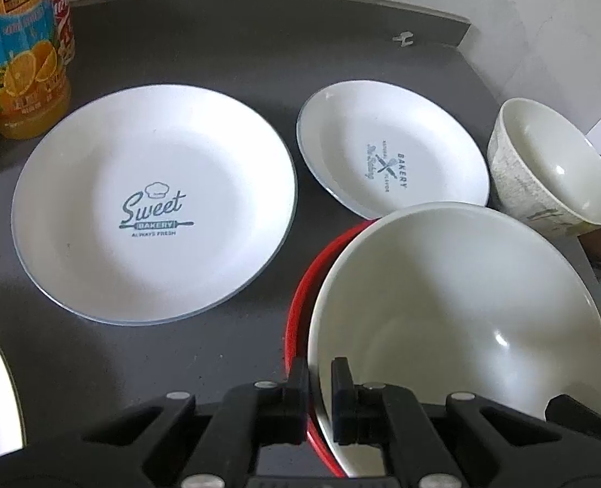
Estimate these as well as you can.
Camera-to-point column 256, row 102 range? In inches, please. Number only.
14.7
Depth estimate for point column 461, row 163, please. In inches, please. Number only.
14.0
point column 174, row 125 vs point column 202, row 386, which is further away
point column 174, row 125
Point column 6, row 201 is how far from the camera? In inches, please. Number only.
10.7
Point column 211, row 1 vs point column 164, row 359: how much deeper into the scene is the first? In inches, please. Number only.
6.2
